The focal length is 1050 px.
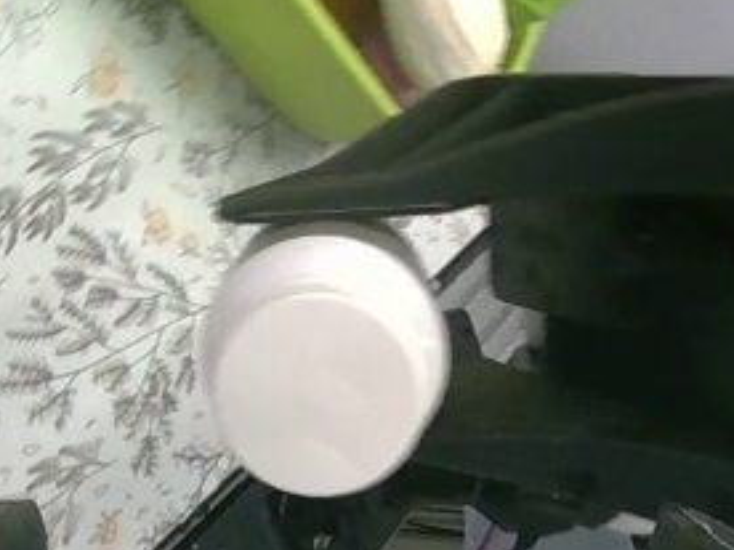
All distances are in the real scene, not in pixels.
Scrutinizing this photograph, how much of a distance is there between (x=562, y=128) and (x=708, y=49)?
49.6cm

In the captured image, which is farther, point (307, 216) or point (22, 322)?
point (22, 322)

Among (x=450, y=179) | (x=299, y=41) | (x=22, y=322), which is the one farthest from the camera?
(x=299, y=41)

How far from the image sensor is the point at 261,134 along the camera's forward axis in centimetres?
50.5

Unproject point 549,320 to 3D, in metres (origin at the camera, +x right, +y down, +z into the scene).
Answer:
(0.048, 0.012, 0.274)

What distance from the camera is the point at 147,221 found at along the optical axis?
1.452 ft

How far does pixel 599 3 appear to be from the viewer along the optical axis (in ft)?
2.271

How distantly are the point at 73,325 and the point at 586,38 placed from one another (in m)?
0.433

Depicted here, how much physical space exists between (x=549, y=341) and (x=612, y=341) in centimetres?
2.4

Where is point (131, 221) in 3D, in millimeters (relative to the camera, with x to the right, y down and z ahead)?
(-97, -21, 436)

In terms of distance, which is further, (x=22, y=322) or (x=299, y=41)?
(x=299, y=41)

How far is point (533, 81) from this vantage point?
25.4 cm

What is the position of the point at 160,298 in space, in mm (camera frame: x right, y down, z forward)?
(-87, 11, 443)

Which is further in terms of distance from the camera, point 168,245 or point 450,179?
point 168,245

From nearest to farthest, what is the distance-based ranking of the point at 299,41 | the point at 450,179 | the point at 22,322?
1. the point at 450,179
2. the point at 22,322
3. the point at 299,41

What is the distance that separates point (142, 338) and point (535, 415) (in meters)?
0.228

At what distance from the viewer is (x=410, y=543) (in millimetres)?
566

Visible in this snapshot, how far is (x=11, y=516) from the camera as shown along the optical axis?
0.135 meters

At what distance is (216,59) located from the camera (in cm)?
48.7

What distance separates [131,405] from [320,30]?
0.547 feet

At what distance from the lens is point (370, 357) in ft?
0.611

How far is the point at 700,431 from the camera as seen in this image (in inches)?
9.16

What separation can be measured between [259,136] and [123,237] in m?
0.102
